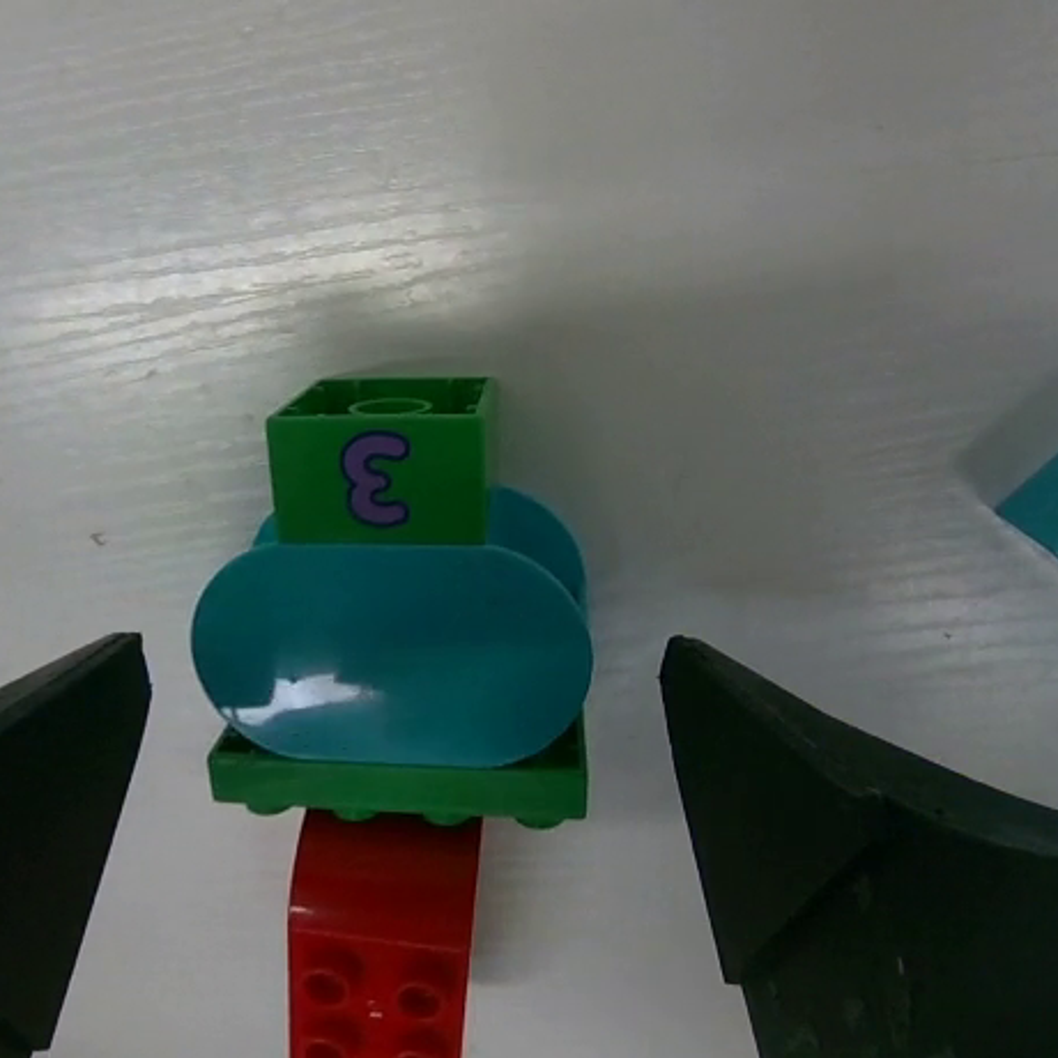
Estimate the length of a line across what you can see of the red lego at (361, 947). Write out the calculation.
Physical size: about 3.0 cm
Endpoints: (290, 941), (466, 957)
Size in the image = sqrt((466 - 290)^2 + (957 - 941)^2) = 177 px
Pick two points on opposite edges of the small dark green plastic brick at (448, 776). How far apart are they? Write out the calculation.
Physical size: about 6.2 cm
Endpoints: (212, 783), (585, 773)
Size in the image = sqrt((585 - 212)^2 + (783 - 773)^2) = 373 px
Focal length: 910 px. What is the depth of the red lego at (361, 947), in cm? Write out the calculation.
Distance = focal length * physical size / size in the image = 910 * 3.0 / 177 = 15.4 cm
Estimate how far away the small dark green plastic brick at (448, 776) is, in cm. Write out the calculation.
Distance = focal length * physical size / size in the image = 910 * 6.2 / 373 = 15.1 cm
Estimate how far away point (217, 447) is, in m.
0.164
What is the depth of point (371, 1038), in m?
0.158
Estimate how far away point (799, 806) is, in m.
0.095
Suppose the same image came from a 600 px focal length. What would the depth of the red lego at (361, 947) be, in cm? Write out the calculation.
Distance = focal length * physical size / size in the image = 600 * 3.0 / 177 = 10.2 cm
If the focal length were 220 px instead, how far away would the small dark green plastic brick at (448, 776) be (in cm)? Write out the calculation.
Distance = focal length * physical size / size in the image = 220 * 6.2 / 373 = 3.7 cm
